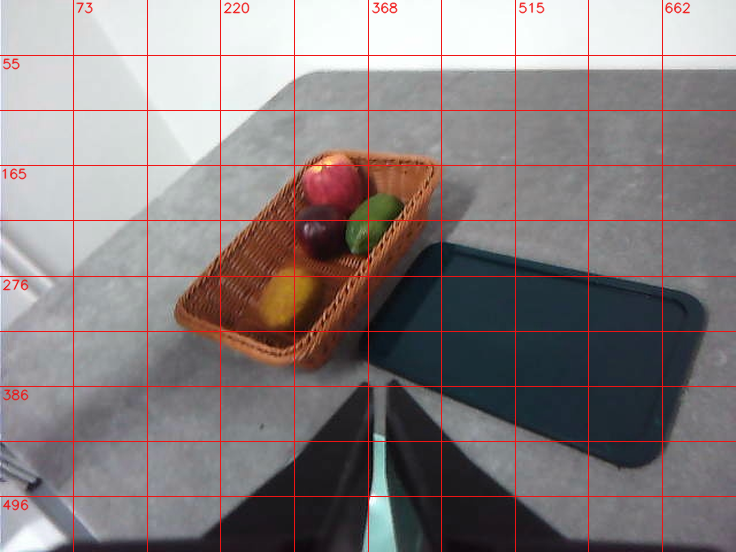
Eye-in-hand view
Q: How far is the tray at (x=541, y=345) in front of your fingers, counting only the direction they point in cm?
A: 28.6 cm or so.
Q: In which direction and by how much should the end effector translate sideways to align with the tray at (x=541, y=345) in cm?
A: Just about 13.9 cm to the right.
